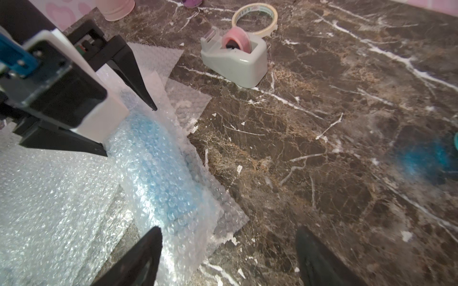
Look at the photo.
Would the bubble wrap near 61,235 be on the left or right hand side of a person facing the camera head-on?
right
In top-left-origin pixel coordinates, would checking whether the y of the white tape dispenser is below the y of the pale masking tape roll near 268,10 numerically return true?
no
